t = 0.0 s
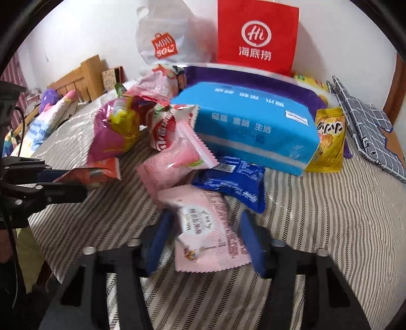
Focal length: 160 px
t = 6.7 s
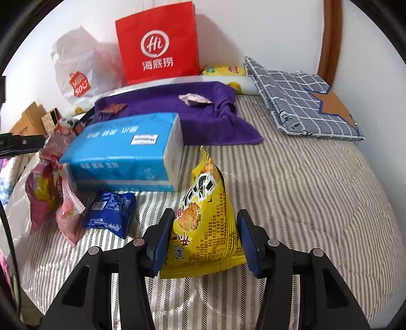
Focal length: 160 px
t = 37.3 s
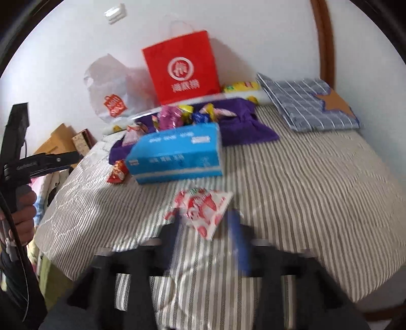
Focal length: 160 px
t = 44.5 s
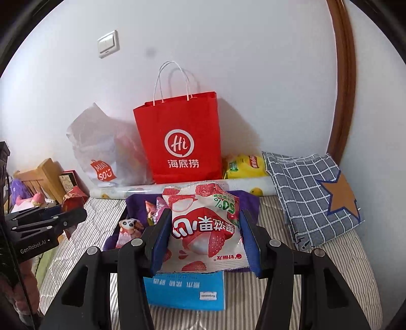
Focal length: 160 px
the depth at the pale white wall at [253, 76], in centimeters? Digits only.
38.6
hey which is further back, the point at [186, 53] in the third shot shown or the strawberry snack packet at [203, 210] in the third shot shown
point at [186, 53] in the third shot shown
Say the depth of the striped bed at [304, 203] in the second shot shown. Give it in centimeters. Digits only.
15.1
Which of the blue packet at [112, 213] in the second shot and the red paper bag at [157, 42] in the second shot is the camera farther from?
red paper bag
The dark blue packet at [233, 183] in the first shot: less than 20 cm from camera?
Yep
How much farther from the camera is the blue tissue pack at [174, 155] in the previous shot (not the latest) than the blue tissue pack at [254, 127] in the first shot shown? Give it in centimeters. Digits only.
8.8
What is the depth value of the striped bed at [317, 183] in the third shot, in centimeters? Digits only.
18.9
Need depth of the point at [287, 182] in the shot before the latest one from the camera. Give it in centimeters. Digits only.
20.6
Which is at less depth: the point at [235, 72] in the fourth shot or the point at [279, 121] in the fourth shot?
point at [235, 72] in the fourth shot
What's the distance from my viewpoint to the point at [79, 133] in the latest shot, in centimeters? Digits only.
32.4
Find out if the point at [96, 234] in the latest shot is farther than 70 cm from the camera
Nope
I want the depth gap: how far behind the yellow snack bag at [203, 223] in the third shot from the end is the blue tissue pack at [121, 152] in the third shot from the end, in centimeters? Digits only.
4.3
